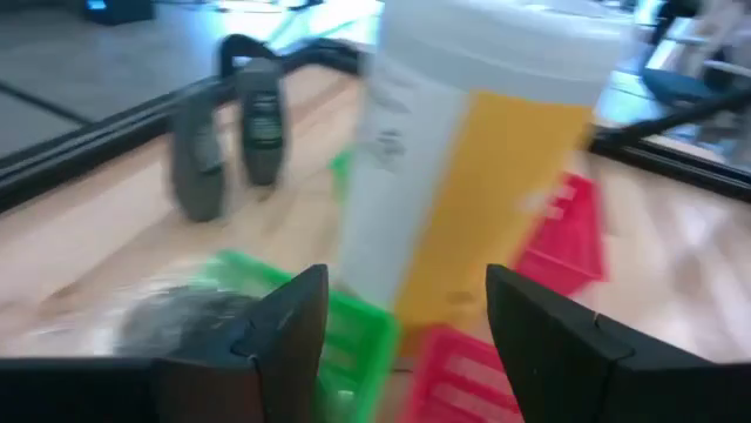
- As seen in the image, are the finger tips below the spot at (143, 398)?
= no
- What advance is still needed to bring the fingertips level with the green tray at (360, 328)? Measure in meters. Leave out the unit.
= 0.084
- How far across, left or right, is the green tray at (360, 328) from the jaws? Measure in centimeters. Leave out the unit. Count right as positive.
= -2.0
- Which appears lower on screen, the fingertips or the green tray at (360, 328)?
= the green tray at (360, 328)
